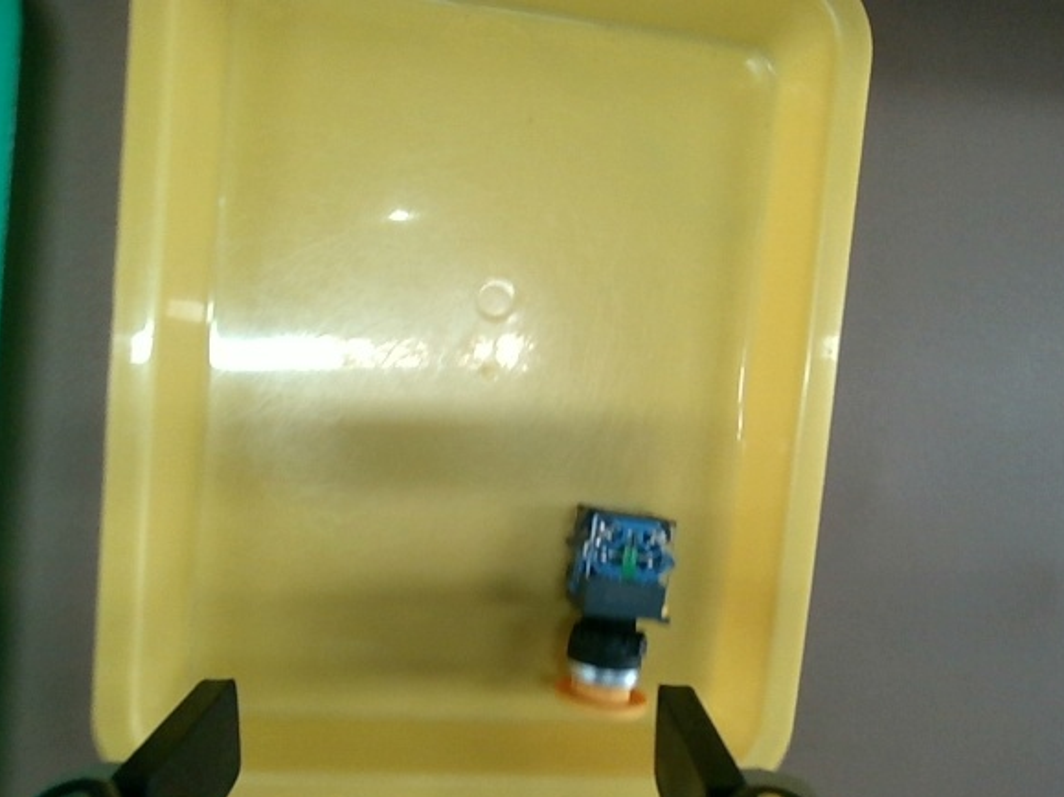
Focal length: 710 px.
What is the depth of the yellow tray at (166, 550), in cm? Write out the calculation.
Real span ≈ 26.7 cm
Edges: (108, 385), (829, 420)
Span in the image = √((829 - 108)² + (420 - 385)²) = 722 px
Distance from the camera = focal length × real span / span in the image = 710 × 26.7 / 722 = 26.3 cm
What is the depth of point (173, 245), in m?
0.24
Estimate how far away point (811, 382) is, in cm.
27.6
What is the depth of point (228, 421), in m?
0.27
